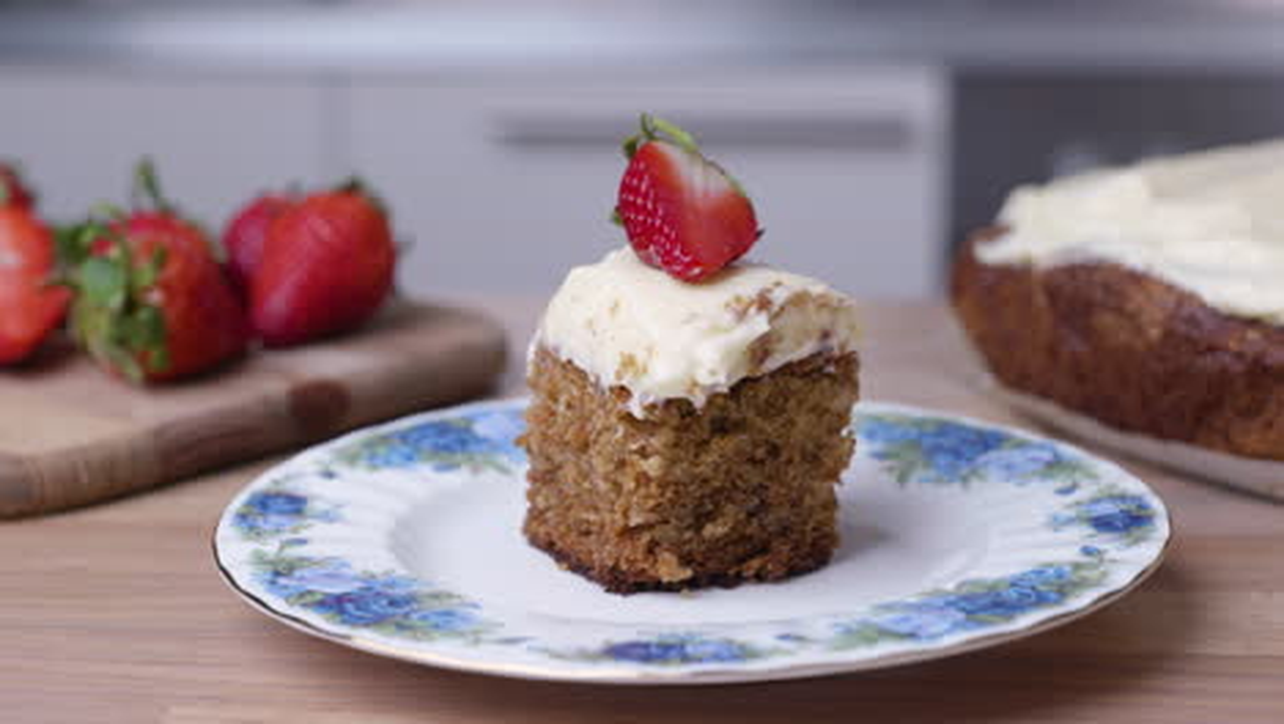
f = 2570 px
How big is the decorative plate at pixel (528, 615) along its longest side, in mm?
The true length of the decorative plate at pixel (528, 615), not its pixel size, is 194 mm.
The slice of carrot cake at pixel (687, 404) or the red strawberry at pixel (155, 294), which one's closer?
Looking at the red strawberry at pixel (155, 294) and the slice of carrot cake at pixel (687, 404), what sits nearer the lens is the slice of carrot cake.
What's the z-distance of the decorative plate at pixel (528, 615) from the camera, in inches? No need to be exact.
The range from the camera to the decorative plate at pixel (528, 615) is 19 in.
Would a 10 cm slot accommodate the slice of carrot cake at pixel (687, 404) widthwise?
Yes.
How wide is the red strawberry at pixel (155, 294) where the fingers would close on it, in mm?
Width-wise, the red strawberry at pixel (155, 294) comes in at 41 mm.
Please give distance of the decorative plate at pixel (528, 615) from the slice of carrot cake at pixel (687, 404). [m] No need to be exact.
Taking depth into account, the decorative plate at pixel (528, 615) and the slice of carrot cake at pixel (687, 404) are 0.06 m apart.
